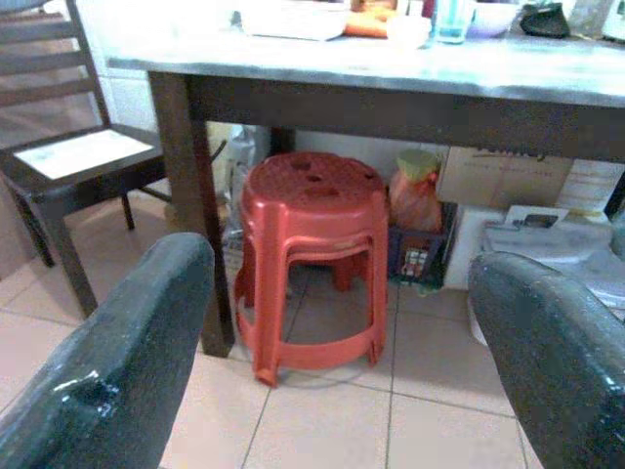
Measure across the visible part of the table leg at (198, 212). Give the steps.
Actual span ≈ 7.5 cm
Opposite edges: (177, 216), (216, 209)
Apparent span = √((216 − 177)² + (216 − 209)²) = 40 px
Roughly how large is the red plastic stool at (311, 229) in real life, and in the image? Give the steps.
Actual span ≈ 47.5 cm
Opposite edges: (308, 368), (313, 153)
Apparent span = √((313 − 308)² + (368 − 153)²) = 215 px
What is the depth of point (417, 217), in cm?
115.5
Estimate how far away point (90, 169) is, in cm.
92.1
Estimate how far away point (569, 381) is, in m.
0.065
